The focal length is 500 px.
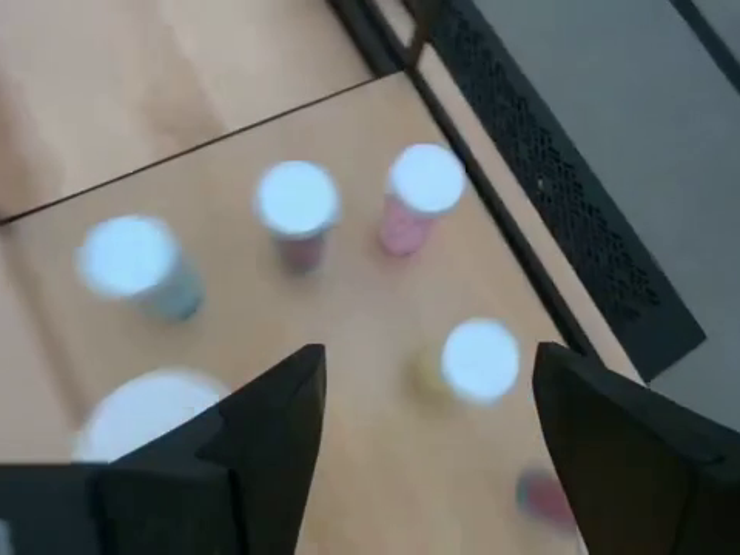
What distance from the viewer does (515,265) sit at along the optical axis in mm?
239

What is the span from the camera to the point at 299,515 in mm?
87

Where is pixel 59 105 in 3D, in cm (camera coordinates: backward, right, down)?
(-28.0, -17.2, -9.5)

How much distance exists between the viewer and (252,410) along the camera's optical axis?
7.3 cm

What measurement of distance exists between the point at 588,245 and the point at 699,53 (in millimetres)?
1245

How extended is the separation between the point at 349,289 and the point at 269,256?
0.039 meters

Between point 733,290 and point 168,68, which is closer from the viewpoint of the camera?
point 168,68

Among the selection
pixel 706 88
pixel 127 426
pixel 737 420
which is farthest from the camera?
pixel 706 88

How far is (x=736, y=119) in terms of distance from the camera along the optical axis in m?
1.374

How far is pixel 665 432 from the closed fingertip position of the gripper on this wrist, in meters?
0.051

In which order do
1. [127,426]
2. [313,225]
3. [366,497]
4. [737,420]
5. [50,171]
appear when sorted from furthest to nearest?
1. [737,420]
2. [50,171]
3. [366,497]
4. [313,225]
5. [127,426]

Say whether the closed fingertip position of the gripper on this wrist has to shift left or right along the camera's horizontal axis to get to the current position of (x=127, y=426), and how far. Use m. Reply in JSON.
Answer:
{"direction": "left", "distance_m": 0.082}

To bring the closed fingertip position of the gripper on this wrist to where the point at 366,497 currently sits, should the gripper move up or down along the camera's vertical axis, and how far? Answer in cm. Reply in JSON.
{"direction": "down", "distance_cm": 7.1}

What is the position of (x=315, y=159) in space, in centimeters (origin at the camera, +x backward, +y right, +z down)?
(-24.1, -2.6, -5.7)

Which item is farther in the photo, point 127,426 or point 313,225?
point 313,225

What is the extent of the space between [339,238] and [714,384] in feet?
4.194

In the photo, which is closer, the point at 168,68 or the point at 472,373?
the point at 472,373

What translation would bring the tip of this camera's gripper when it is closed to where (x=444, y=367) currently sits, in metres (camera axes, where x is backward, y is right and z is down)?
(-0.053, 0.011, 0.010)

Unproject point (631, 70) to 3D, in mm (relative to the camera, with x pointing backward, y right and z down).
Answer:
(-1370, 735, -583)

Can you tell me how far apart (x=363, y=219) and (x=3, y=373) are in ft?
0.618

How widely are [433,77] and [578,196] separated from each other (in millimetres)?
416

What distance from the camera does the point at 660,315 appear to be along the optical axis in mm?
588

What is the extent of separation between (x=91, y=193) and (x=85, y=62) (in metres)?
0.115

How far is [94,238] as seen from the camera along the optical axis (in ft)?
0.517

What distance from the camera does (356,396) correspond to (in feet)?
0.705

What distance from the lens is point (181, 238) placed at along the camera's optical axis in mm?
223

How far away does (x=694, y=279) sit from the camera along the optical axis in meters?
1.220
